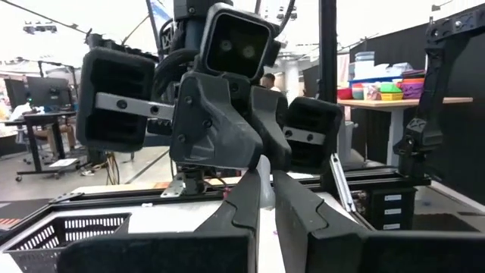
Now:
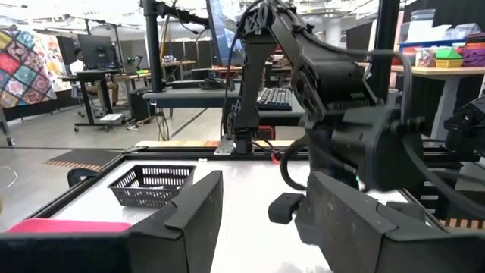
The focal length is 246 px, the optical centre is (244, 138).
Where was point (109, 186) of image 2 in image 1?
[6, 251]
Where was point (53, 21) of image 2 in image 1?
[4, 64]
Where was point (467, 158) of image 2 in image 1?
[419, 183]
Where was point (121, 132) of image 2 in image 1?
[74, 178]
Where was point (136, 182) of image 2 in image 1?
[55, 239]
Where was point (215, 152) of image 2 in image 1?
[162, 195]
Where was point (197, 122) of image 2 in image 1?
[161, 163]
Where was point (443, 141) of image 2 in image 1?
[396, 167]
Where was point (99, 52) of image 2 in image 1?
[52, 94]
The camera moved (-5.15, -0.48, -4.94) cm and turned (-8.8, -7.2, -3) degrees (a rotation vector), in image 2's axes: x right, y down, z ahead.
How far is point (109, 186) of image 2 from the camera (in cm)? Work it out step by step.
In image 1: (6, 251)
Lens distortion: small
Without the rotation = (6, 251) rotated by (8.8, 7.2, 3) degrees = (65, 189)
Parallax in x = 65 - 109 = -44 px
Pixels from centre = 65 - 244 = -179 px
Depth = (focal length * move right - pixels from centre * move ahead) / parallax = (246 * (-5.15) - (-179) * (-4.94)) / (-44) = (-1266.9 - 884.26) / (-44) = -2151.16 / (-44) = 48.9 cm
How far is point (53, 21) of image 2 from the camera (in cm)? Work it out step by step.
In image 1: (4, 64)
Lens distortion: small
Without the rotation = (4, 64) rotated by (8.8, 7.2, 3) degrees = (51, 20)
Parallax in x = 51 - 53 = -2 px, too small to triangulate
Depth by eye ≈ 486.0 cm
